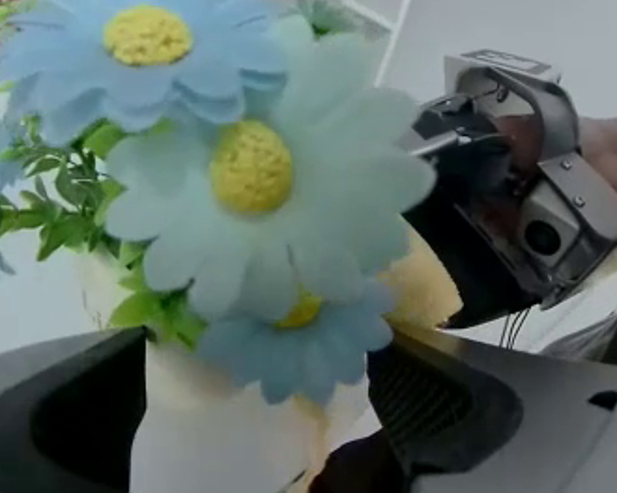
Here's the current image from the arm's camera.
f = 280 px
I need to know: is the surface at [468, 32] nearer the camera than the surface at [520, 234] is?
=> no
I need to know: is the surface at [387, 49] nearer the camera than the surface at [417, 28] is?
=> yes
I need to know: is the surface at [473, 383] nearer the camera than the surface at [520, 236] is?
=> yes
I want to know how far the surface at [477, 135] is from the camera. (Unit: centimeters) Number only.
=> 11.5
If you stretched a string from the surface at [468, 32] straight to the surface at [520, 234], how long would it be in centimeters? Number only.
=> 87.8
